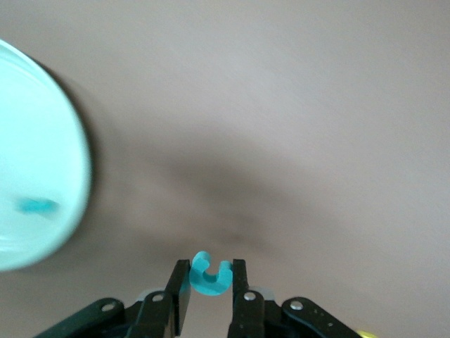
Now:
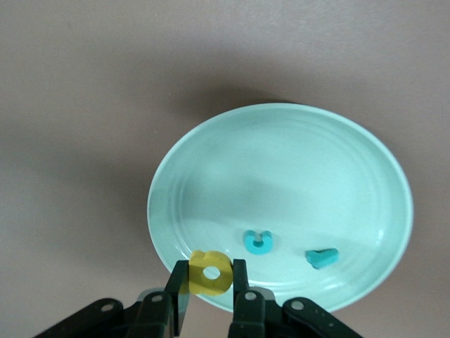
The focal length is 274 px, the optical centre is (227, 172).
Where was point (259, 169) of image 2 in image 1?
out of view
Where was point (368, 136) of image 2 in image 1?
[44, 77]
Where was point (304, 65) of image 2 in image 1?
[13, 17]
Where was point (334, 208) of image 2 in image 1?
[43, 154]
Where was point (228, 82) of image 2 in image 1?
out of view
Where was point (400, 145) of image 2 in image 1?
[96, 103]
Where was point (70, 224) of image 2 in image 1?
out of view
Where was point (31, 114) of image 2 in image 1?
out of view
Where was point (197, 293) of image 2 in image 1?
moved
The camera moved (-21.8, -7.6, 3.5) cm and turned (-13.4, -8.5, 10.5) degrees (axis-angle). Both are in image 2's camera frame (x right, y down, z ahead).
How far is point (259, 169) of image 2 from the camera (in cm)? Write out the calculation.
In image 1: out of view, so can't triangulate
Depth by eye ≈ 21.1 cm
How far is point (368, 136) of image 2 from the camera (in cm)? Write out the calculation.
In image 1: (44, 77)
Lens distortion: small
With the camera's turn undone = (44, 77) rotated by (13.4, 8.5, -10.5) degrees = (64, 44)
Disparity in x = 64 - 368 = -304 px
Pixels from centre = 64 - 227 = -163 px
Depth = (focal length × move right - pixels from centre × move ahead) / disparity = (274 × (-21.8) - (-163) × 3.5) / (-304) = (-5973.2 - (-570.5)) / (-304) = -5402.7 / (-304) = 17.8 cm
